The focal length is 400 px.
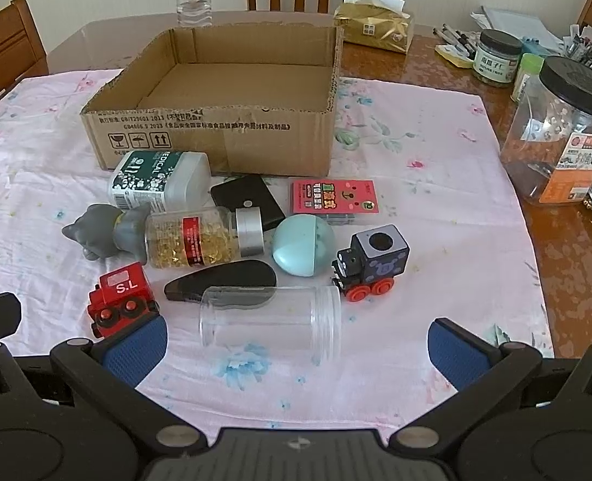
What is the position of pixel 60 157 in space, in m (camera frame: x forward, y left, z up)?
(0.419, 0.281, 0.096)

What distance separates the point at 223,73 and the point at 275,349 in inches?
15.77

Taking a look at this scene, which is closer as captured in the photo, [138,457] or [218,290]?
[138,457]

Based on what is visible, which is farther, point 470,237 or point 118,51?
point 118,51

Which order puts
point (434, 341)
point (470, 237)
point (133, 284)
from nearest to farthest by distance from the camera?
1. point (434, 341)
2. point (133, 284)
3. point (470, 237)

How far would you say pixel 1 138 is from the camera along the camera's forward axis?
17.78 inches

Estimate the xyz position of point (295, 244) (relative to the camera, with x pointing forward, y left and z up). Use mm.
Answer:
(317, 1, -3)

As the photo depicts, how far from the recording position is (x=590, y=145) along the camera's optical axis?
1.031 ft

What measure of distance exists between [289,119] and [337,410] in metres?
0.235

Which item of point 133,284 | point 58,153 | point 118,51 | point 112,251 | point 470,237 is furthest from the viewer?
point 118,51

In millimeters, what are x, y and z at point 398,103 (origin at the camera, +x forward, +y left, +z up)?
(498, -134, 177)

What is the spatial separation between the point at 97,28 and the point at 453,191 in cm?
79.5

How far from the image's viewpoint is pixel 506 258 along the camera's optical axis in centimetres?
33.4

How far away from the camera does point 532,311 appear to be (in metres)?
0.298

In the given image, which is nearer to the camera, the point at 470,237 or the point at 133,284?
the point at 133,284

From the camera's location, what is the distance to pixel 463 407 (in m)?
0.064

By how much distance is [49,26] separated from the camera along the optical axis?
134.9 centimetres

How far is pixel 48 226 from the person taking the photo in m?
0.353

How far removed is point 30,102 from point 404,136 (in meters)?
0.554

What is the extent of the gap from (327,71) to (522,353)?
51.2 centimetres

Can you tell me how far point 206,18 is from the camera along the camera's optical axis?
620 mm

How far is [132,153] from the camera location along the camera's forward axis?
1.187ft

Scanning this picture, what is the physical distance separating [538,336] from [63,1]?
1.852m
